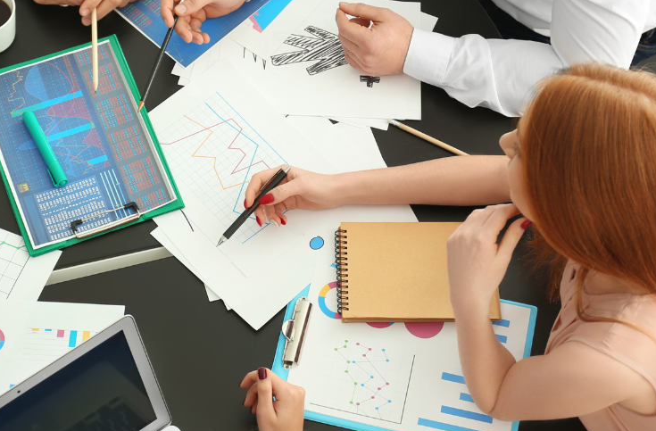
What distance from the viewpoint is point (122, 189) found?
1.31 meters

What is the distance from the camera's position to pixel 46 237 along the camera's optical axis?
4.15 ft

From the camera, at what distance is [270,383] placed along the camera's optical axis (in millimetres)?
1156

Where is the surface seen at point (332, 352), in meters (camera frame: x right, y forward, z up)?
(0.00, 1.23, -0.19)

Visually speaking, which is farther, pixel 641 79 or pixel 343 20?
pixel 343 20

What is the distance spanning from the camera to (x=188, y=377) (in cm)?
120

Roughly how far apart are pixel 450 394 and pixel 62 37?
2.82 feet

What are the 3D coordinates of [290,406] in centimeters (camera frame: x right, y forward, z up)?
(-5, 115, -25)

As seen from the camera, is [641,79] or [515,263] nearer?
[641,79]

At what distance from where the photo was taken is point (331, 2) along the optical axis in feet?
4.99

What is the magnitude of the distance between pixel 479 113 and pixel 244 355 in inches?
22.5

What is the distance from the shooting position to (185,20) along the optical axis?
1427 mm

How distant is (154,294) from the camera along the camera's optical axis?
1.25 meters

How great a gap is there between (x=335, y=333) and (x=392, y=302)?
93mm

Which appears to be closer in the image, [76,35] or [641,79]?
[641,79]

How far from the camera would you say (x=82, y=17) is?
4.70ft

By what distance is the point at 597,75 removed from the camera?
1.12 metres

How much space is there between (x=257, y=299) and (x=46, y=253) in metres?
0.32

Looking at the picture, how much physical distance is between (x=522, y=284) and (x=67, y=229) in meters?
0.69

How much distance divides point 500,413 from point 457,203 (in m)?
0.33

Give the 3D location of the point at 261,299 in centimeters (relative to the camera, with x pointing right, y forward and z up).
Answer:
(-10, 125, -12)
